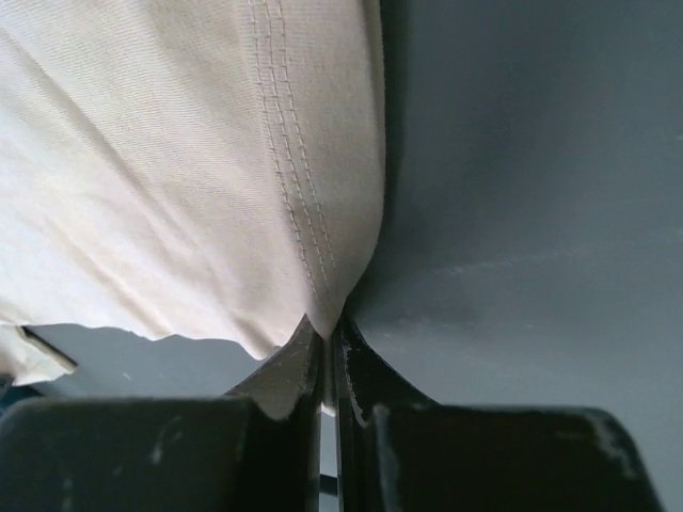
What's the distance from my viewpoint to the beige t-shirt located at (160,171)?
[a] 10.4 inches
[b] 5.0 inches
b

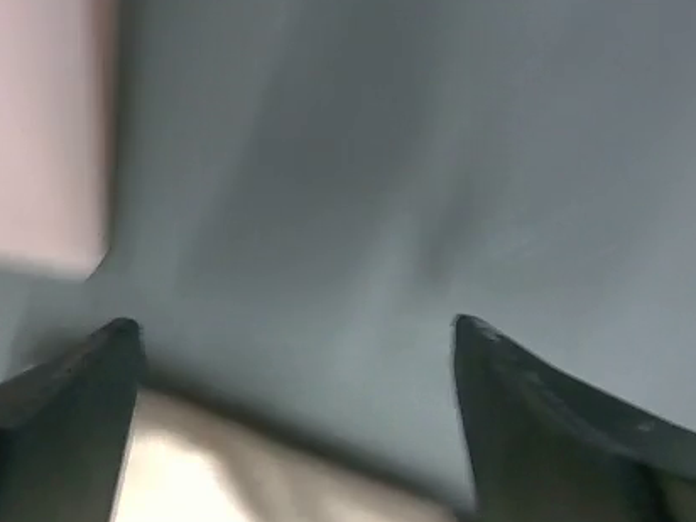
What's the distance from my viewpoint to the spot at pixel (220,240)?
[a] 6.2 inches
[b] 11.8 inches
a

